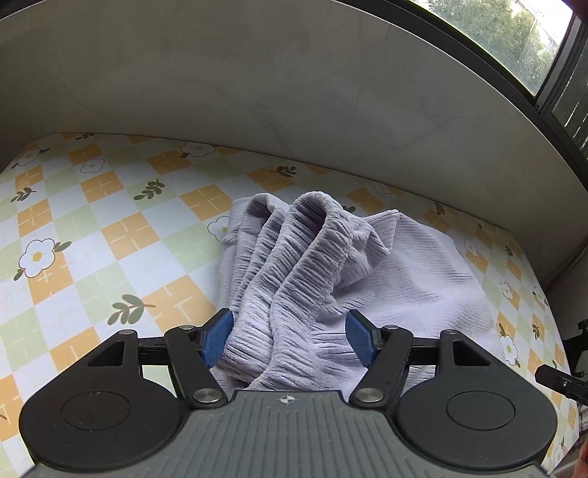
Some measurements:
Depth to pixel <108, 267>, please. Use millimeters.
Roughly 242 mm.

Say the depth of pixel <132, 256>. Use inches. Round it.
Roughly 10 in.

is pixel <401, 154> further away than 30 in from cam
No.

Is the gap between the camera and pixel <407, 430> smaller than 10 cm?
Yes.

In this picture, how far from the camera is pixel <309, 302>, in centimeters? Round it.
Roughly 16 cm.

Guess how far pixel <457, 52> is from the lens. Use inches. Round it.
Roughly 13 in.

